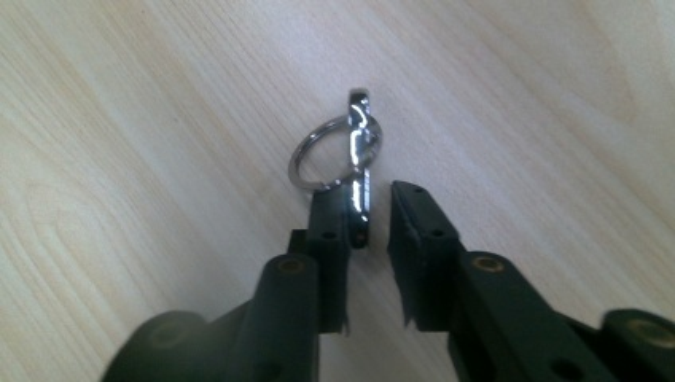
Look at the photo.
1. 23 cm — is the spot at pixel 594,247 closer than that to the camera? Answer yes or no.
Yes.
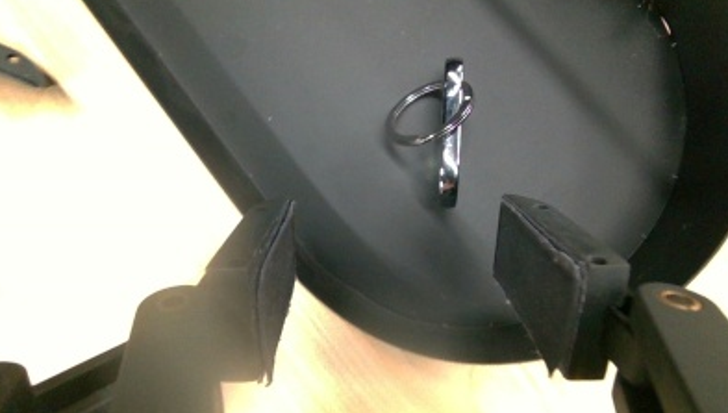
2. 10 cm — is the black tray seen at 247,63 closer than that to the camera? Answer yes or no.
No.
